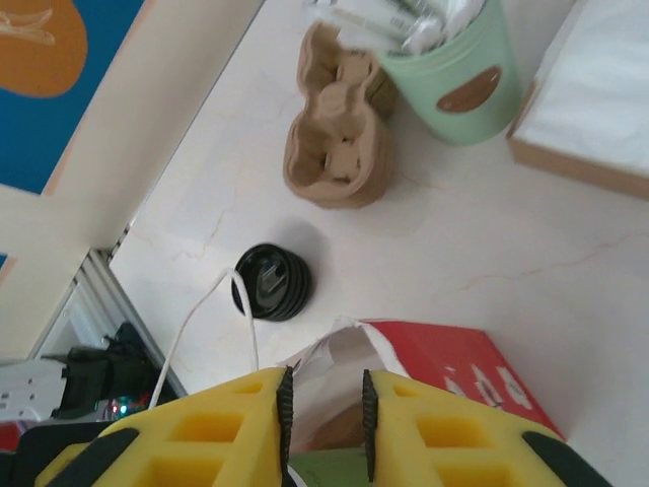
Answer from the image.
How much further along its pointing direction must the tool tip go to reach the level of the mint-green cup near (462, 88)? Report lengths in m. 0.291
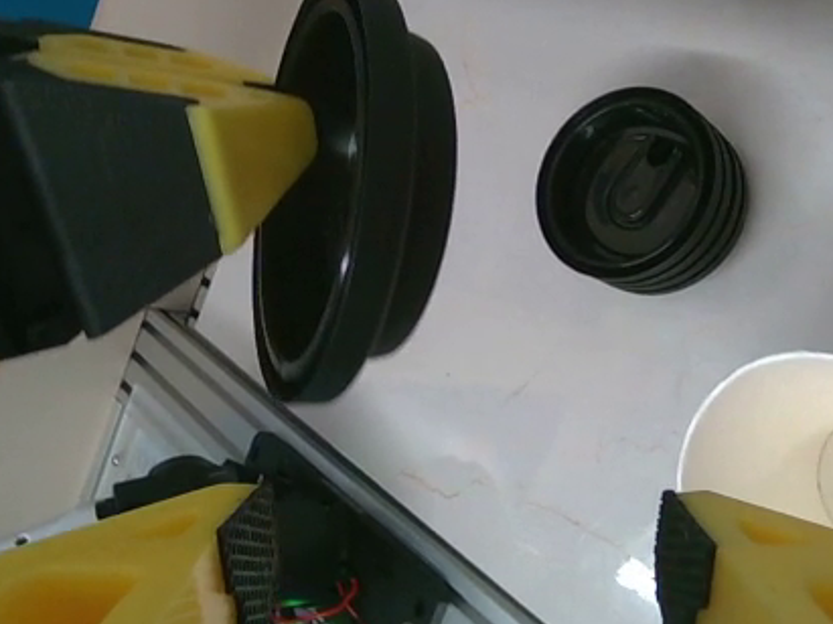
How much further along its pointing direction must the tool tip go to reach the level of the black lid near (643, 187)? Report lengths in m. 0.273
